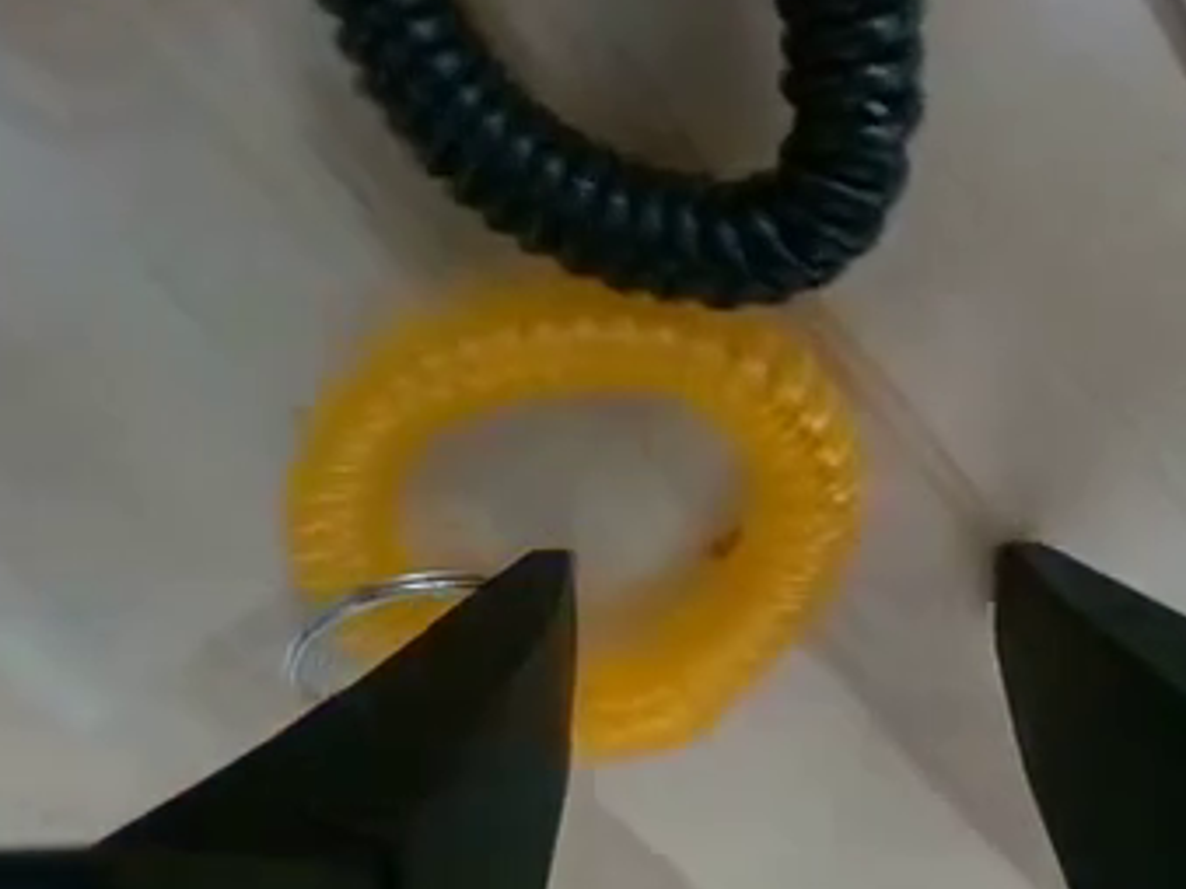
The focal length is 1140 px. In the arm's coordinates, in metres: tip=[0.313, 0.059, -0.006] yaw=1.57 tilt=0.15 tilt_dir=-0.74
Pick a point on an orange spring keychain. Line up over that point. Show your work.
Orange spring keychain: at (540, 344)
Going straight down, the gripper lands at: (810, 607)
Error right in the image ≈ -0.025 m
Error up in the image ≈ 0.027 m
Image right, in the arm's axes = (cos(yaw), sin(yaw)) = (cos(1.57), sin(1.57)) = (0.001, 1.000)
Image up, in the arm's axes = (-sin(yaw), cos(yaw)) = (-1.000, 0.001)
Move = error right × image right + error up × image up = -0.025 × (0.001, 1.000) + 0.027 × (-1.000, 0.001) = (-0.027, -0.025) m
Target = tip + move = (0.313, 0.059) + (-0.027, -0.025) = (0.286, 0.034) m
Length of the move = √((-0.027)² + (-0.025)²) = 0.037 m
Lined up before moving (within 0.02 m)? 0.037 ≥ 0.02, so no
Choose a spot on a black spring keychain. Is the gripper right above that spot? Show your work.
Black spring keychain: at (725, 243)
Going straight down, the gripper lands at: (810, 607)
Error right in the image ≈ -0.008 m
Error up in the image ≈ 0.039 m
Image right, in the arm's axes = (cos(yaw), sin(yaw)) = (cos(1.57), sin(1.57)) = (0.001, 1.000)
Image up, in the arm's axes = (-sin(yaw), cos(yaw)) = (-1.000, 0.001)
Move = error right × image right + error up × image up = -0.008 × (0.001, 1.000) + 0.039 × (-1.000, 0.001) = (-0.039, -0.008) m
Target = tip + move = (0.313, 0.059) + (-0.039, -0.008) = (0.274, 0.051) m
Length of the move = √((-0.039)² + (-0.008)²) = 0.040 m
Lined up (within 0.02 m)? 0.040 ≥ 0.02, so no
